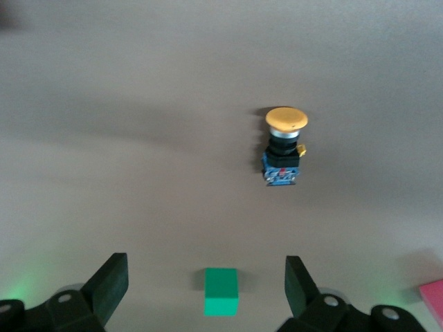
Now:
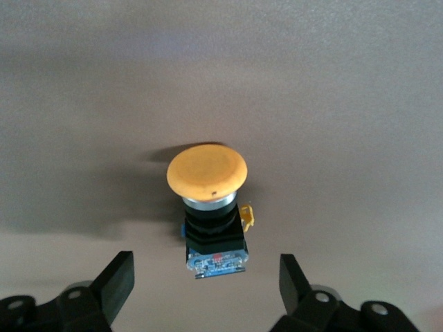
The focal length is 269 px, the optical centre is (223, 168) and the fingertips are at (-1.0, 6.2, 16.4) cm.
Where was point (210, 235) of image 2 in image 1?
[281, 155]
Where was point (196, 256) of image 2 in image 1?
[270, 169]
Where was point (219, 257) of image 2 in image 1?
[283, 171]
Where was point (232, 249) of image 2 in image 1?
[291, 166]
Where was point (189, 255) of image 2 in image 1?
[266, 169]
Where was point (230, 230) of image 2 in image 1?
[292, 154]
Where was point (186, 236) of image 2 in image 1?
[266, 157]
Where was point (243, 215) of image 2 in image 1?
[299, 149]
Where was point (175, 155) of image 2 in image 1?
[268, 111]
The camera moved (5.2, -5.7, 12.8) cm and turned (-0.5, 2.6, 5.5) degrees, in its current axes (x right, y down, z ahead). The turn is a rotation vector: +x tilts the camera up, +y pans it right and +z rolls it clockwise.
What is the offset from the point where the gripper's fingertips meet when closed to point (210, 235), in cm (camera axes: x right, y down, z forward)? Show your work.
Match in image 1: (281, 155)
Lens distortion: small
Corrected for the turn = (281, 155) rotated by (0.5, -2.6, -5.5) degrees = (267, 148)
Disparity in y = 148 - 235 = -87 px
Pixels from centre = 148 - 168 = -20 px
Depth = (focal length * move down - pixels from centre * move ahead) / disparity = (269 * (-5.7) - (-20) * 12.8) / (-87) = (-1533.3 - (-256)) / (-87) = -1277.3 / (-87) = 14.7 cm
Right of the camera = (x - centre x) * depth / focal length = (210 - 223) * 14.7 / 269 = -0.7 cm
Down from the camera = (y - centre y) * depth / focal length = (235 - 168) * 14.7 / 269 = 3.7 cm
Offset = (right, down, depth) - fingertips = (-0.7, 3.7, 14.7) - (-1.0, 6.2, 16.4) = (0.3, -2.5, -1.7) cm
Is that point where the fingertips would close? no
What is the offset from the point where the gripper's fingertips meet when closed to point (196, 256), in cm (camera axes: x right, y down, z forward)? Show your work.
Match in image 1: (270, 169)
Lens distortion: small
Corrected for the turn = (270, 169) rotated by (0.5, -2.6, -5.5) degrees = (257, 163)
Disparity in y = 163 - 256 = -93 px
Pixels from centre = 163 - 168 = -5 px
Depth = (focal length * move down - pixels from centre * move ahead) / disparity = (269 * (-5.7) - (-5) * 12.8) / (-93) = (-1533.3 - (-64)) / (-93) = -1469.3 / (-93) = 15.8 cm
Right of the camera = (x - centre x) * depth / focal length = (196 - 223) * 15.8 / 269 = -1.6 cm
Down from the camera = (y - centre y) * depth / focal length = (256 - 168) * 15.8 / 269 = 5.2 cm
Offset = (right, down, depth) - fingertips = (-1.6, 5.2, 15.8) - (-1.0, 6.2, 16.4) = (-0.6, -1.0, -0.6) cm
Is that point where the fingertips would close? maybe
